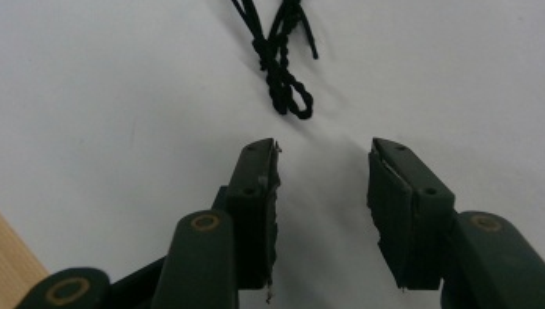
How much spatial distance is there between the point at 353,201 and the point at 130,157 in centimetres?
8.4

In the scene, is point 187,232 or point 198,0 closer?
point 187,232

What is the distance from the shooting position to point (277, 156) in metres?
0.12

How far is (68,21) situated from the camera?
138mm

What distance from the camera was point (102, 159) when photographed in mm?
134

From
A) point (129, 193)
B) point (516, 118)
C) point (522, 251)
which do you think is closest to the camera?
point (522, 251)

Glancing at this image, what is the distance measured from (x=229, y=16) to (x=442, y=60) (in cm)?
7.9

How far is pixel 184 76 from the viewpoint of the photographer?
0.13 meters

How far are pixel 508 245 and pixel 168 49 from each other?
0.403ft

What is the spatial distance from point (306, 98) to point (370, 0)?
43mm

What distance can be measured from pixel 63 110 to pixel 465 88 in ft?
0.49

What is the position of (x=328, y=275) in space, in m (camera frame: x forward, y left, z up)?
(0.120, -0.020, -0.042)

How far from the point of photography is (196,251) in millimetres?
63

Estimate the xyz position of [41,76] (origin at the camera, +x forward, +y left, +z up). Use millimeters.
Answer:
(139, 91, 31)

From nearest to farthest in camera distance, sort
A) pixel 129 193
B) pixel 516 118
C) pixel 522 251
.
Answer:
pixel 522 251 < pixel 516 118 < pixel 129 193

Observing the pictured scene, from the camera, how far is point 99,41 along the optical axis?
5.34 inches

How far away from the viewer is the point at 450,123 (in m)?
0.11

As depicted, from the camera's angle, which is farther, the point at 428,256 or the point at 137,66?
the point at 137,66

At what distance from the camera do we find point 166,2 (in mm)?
132

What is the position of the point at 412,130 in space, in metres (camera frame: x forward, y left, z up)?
(0.116, -0.049, 0.008)

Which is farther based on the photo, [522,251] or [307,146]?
[307,146]

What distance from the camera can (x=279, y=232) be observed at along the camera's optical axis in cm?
12.3
